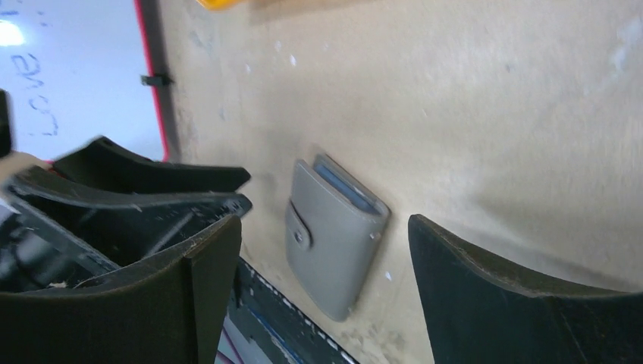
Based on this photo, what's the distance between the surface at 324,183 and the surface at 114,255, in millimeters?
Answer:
133 millimeters.
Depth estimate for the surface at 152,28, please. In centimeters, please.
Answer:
44.5 centimeters.
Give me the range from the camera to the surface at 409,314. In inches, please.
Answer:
8.2 inches.
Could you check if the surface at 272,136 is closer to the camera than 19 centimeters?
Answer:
No.
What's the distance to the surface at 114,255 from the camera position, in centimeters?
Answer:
19.3 centimeters.
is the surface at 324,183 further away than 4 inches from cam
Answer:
Yes.
